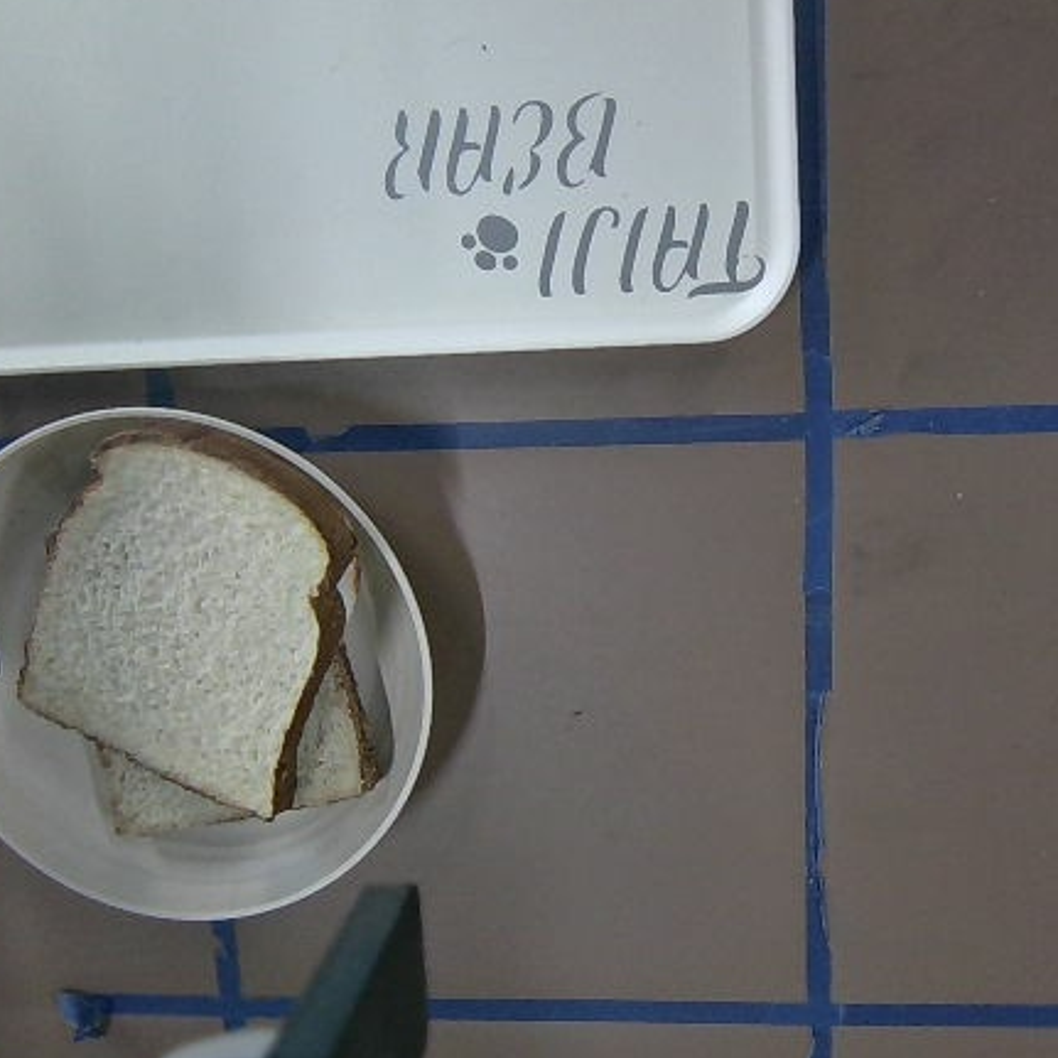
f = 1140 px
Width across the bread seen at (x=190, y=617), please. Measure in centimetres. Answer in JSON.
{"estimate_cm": 10.9}
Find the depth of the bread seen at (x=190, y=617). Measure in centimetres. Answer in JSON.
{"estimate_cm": 40.2}
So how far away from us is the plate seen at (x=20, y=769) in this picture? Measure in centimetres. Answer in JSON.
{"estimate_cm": 44.3}
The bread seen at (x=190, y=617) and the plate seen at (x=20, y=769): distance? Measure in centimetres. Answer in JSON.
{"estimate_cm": 11.3}
